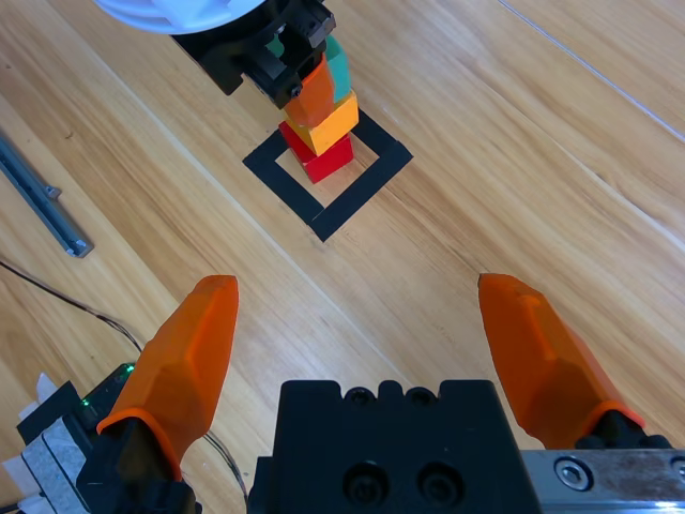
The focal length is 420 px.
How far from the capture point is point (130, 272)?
0.35 meters

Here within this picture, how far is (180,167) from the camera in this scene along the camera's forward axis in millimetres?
363

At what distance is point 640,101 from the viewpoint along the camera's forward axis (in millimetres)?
332

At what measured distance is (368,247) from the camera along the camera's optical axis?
0.34 m

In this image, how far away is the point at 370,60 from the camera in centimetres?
36.3

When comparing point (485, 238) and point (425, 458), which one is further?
point (485, 238)

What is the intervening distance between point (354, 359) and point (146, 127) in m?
0.27

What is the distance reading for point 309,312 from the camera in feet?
1.08

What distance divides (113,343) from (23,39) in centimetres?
31.4

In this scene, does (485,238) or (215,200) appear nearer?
(485,238)

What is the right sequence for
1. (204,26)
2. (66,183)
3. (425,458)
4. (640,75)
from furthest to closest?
(66,183), (640,75), (204,26), (425,458)

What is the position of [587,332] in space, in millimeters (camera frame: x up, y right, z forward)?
(-49, 181, 308)

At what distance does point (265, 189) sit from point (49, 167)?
0.20m

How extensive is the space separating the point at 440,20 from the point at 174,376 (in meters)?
0.38

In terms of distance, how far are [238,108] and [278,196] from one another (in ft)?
0.30

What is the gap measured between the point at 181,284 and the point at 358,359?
0.514ft

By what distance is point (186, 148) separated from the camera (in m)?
0.37

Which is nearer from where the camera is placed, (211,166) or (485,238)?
(485,238)

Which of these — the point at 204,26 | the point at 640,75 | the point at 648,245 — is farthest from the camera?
the point at 640,75

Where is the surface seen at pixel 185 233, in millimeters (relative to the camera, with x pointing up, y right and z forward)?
(27, -131, 352)

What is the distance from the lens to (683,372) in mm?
297

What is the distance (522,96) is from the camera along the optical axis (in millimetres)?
343

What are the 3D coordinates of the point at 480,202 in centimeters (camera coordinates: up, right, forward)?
(5.0, 10.9, 33.2)
